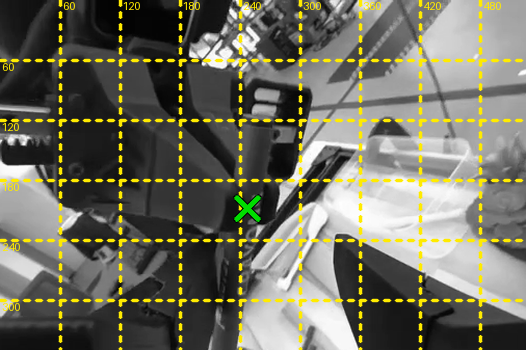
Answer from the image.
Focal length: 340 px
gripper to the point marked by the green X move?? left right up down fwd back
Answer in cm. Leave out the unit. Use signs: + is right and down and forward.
[-1.1, -2.0, -1.5]
